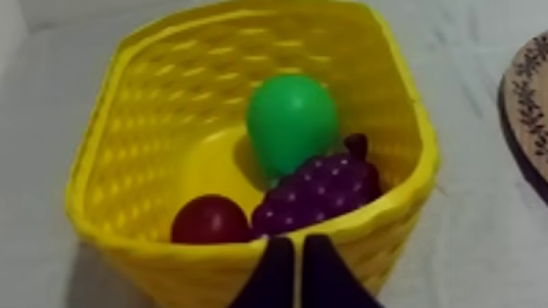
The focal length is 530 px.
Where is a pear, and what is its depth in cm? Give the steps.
Location: (291, 121)
Opposite edges: (250, 143), (333, 99)
Span in pixels = √((333 - 250)² + (143 - 99)²) = 94 px
True span ≈ 6.8 cm
Depth = focal length · true span / span in pixels = 530 · 6.8 / 94 = 38.3 cm
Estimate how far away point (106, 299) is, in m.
0.328
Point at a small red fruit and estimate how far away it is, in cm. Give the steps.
Location: (210, 221)
Opposite edges: (174, 219), (247, 219)
Span in pixels = 247 - 174 = 73 px
True span ≈ 4.4 cm
Depth = focal length · true span / span in pixels = 530 · 4.4 / 73 = 31.9 cm
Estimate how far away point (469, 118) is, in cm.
41.8
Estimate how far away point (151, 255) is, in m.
0.210
